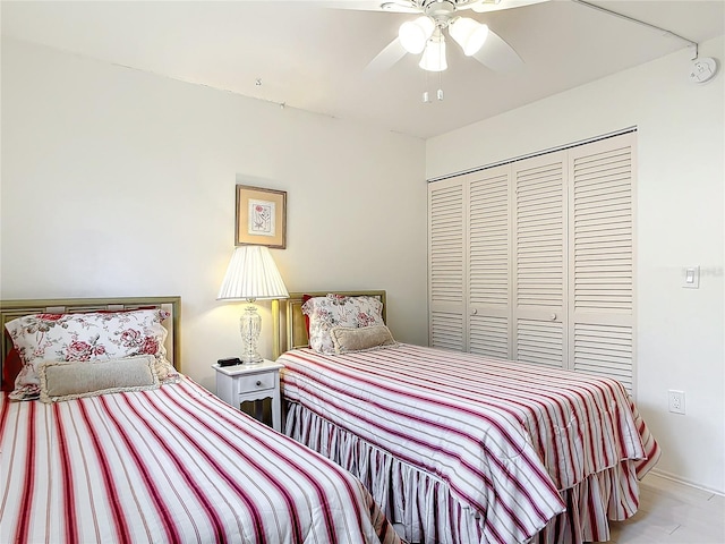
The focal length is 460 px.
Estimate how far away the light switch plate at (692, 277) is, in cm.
256.6
